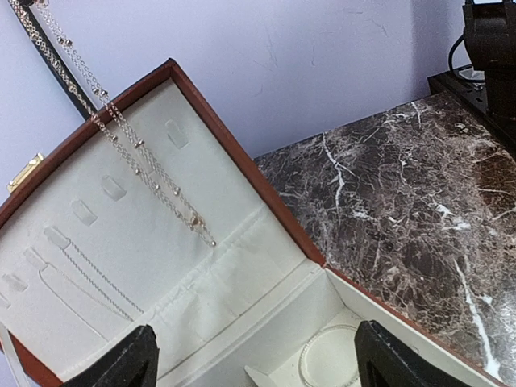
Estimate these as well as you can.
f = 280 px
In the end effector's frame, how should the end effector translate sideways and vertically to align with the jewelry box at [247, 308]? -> 0.5 centimeters left; 6.1 centimeters down.
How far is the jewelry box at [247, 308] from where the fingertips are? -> 9.5 centimeters.
